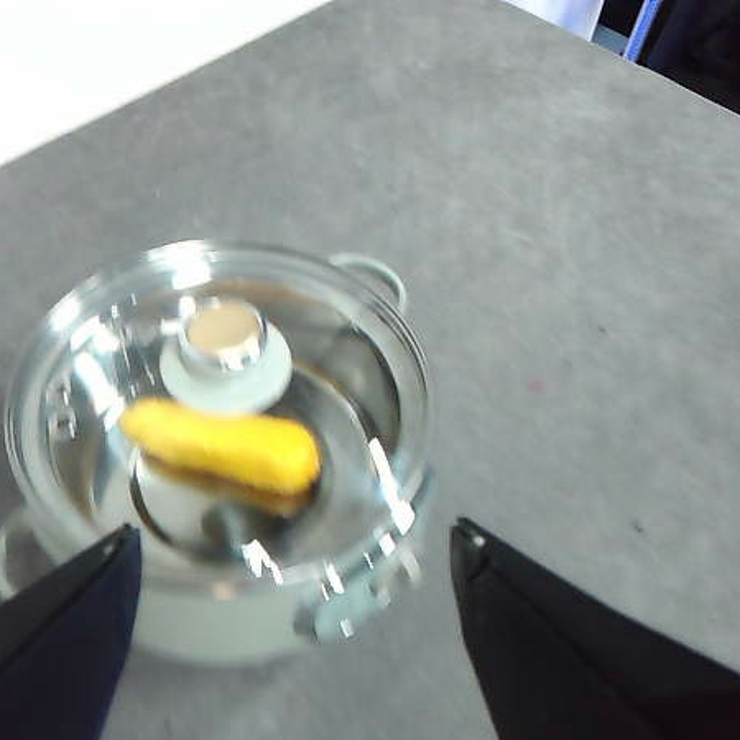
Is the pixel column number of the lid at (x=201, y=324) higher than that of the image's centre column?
no
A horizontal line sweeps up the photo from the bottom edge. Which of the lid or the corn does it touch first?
the corn
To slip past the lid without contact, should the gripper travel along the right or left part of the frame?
right
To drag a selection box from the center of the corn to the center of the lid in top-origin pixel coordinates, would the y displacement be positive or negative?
negative
